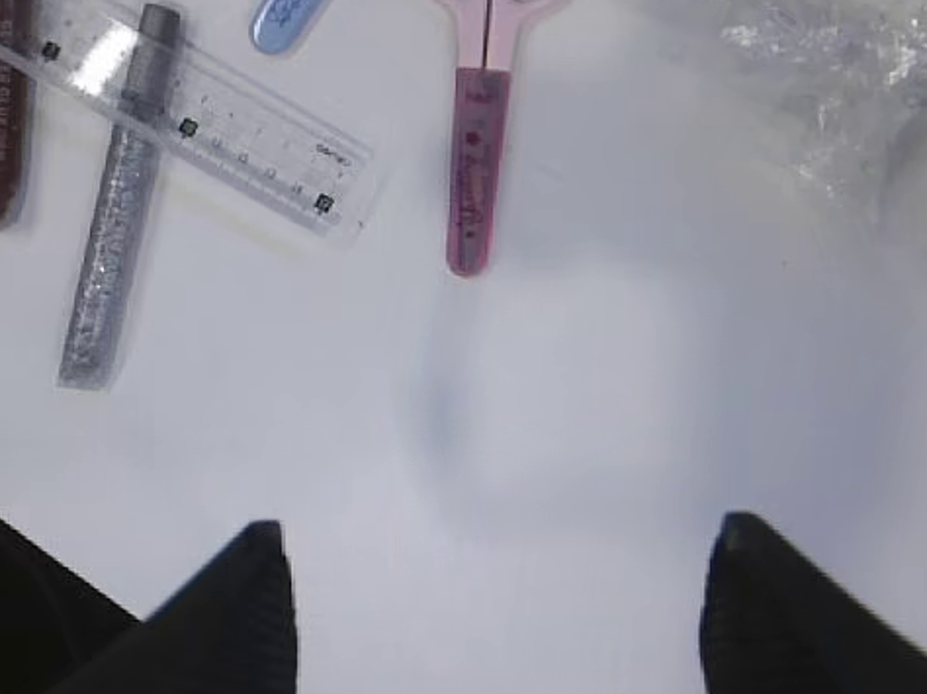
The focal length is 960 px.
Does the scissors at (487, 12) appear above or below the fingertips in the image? above
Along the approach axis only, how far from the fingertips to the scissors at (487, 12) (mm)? 240
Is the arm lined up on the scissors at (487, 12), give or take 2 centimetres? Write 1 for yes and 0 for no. 0
